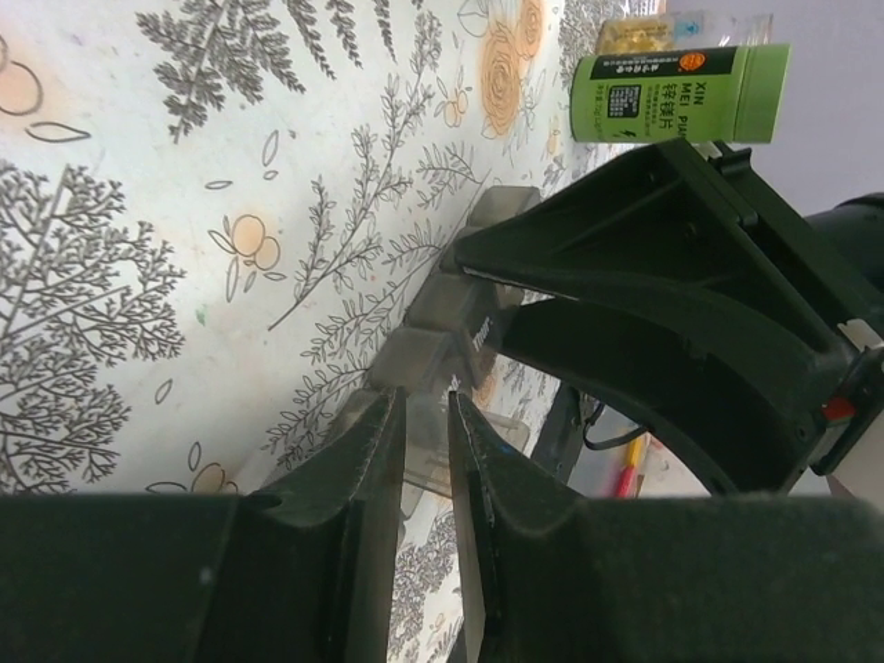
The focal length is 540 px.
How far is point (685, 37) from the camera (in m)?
0.32
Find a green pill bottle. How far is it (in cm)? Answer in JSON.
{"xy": [700, 95], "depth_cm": 28.1}
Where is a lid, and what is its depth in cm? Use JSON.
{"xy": [765, 61], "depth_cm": 26.6}
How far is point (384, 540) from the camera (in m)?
0.10
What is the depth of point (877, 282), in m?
0.15
